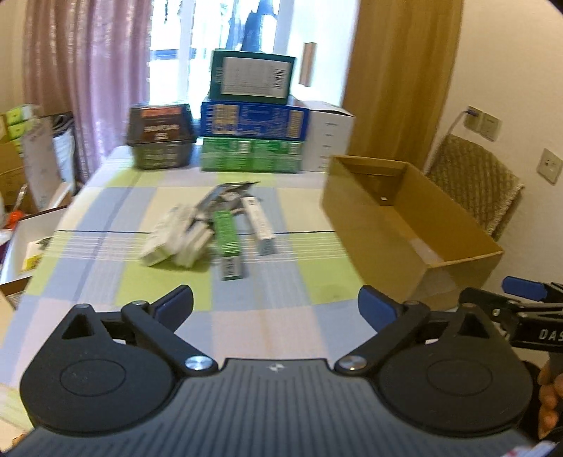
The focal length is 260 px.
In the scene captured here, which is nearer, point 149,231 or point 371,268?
point 371,268

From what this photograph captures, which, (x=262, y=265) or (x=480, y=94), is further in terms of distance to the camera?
(x=480, y=94)

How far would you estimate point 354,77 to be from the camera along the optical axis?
77.0 cm

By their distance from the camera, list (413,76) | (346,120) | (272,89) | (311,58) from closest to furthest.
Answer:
(272,89) < (346,120) < (413,76) < (311,58)

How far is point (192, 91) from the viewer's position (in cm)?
163.8

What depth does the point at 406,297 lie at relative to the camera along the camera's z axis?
1.025 ft

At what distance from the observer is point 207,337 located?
12.24 inches

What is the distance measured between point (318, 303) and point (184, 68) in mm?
1721

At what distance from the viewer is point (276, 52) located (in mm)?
1454

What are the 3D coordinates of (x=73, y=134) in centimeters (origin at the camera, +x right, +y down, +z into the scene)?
(-128.3, -56.9, 121.1)

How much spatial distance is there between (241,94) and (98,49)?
132.0cm

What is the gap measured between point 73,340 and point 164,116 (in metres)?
0.636

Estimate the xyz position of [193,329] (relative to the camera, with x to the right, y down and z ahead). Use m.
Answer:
(-0.110, 0.139, 0.316)

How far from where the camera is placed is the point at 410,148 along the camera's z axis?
997 millimetres

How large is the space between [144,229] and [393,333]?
19.27 inches

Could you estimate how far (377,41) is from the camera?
2.273 ft

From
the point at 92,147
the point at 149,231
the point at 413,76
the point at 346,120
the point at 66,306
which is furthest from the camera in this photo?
the point at 92,147

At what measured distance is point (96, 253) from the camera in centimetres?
39.0

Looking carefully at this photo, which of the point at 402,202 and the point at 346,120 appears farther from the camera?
the point at 346,120

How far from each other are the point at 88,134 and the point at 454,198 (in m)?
2.010

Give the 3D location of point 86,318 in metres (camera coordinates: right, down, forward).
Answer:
(-0.068, 0.034, 0.072)

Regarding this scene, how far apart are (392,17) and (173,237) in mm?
968

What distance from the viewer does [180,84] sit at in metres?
1.517
